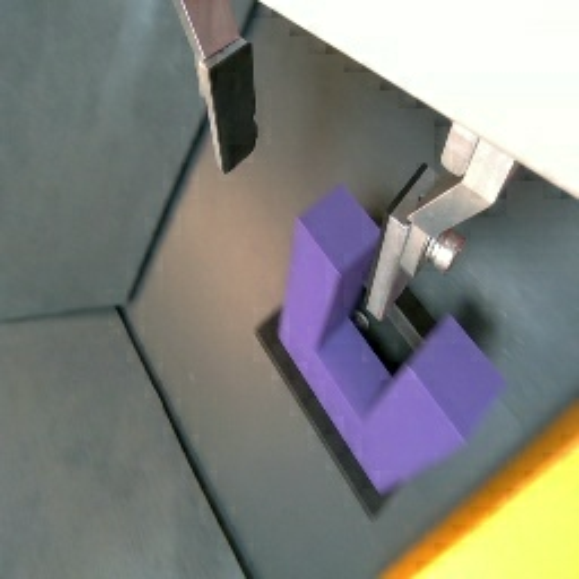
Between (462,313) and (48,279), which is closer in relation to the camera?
(462,313)

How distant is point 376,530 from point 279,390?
10.4cm

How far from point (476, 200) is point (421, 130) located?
5.68 inches

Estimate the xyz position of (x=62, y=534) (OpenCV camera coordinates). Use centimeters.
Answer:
(-19.8, 16.5, 31.3)

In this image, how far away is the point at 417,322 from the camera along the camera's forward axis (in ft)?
0.640

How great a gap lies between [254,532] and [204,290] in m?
0.168

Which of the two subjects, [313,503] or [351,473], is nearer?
[351,473]

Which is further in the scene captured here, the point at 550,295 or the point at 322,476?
the point at 322,476

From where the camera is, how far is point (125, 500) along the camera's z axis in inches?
12.76

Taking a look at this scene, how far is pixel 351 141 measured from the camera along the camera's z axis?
247 millimetres

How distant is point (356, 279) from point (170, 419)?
260mm

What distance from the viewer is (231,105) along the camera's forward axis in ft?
0.485

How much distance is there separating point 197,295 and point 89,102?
0.509 ft

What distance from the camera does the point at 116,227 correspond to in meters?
0.346

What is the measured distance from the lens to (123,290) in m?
0.373

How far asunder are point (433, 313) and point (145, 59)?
10.53 inches

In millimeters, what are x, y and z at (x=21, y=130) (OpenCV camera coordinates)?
(-231, -105, 308)

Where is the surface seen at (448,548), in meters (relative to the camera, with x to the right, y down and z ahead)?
(0.090, 0.106, 0.190)

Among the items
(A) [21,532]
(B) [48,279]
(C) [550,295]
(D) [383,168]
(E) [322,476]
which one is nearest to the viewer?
(C) [550,295]

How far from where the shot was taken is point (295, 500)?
0.285m

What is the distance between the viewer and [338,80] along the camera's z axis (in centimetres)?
25.1

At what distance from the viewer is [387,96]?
0.762ft

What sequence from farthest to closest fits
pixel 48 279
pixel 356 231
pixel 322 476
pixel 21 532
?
pixel 48 279
pixel 21 532
pixel 322 476
pixel 356 231
